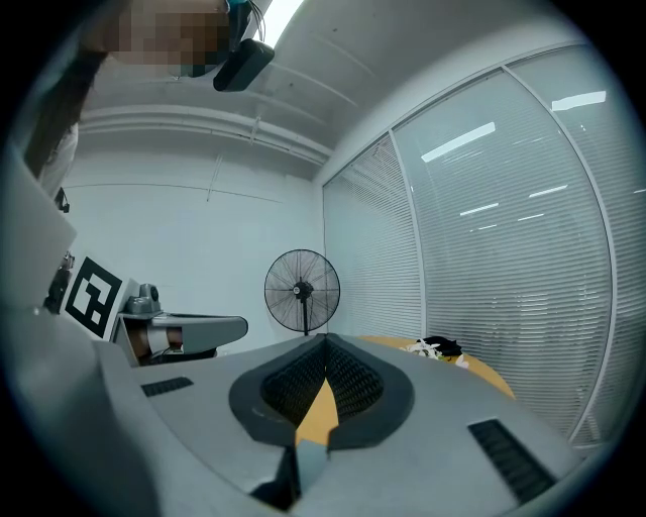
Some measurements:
Prompt: Tell me how far into the scene the spot at [242, 241] sits, measured from the camera.
Response: approx. 1.58 m

Prompt: checking depth order, the spot at [256, 219] or the spot at [357, 221] nearer the camera?
Response: the spot at [357, 221]

Prompt: Which is the more distant of the spot at [291, 183] and the spot at [363, 296]?
Response: the spot at [291, 183]

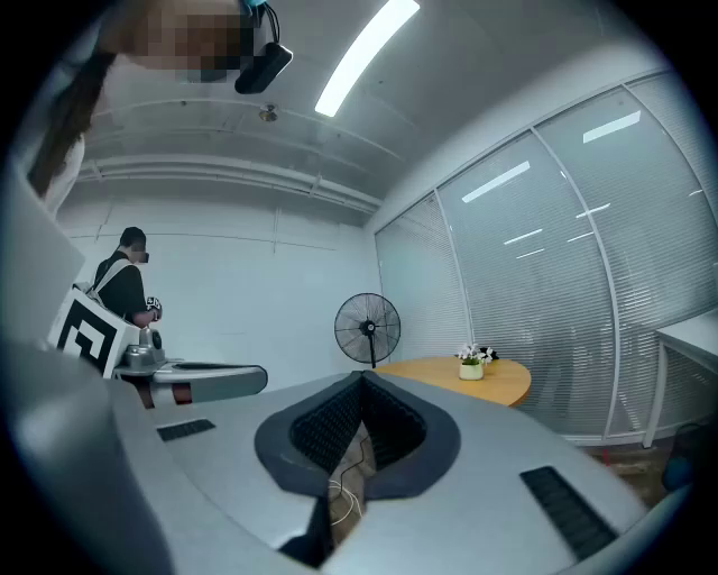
Prompt: Tell me how far into the scene the spot at [500, 293] sits, measured from the camera.
Response: approx. 1.09 m

Prompt: checking depth order, the spot at [311, 293] or the spot at [491, 267] nearer the camera?
Response: the spot at [491, 267]

Prompt: Which is the more distant of the spot at [252, 331] and the spot at [312, 170]?
Response: the spot at [312, 170]

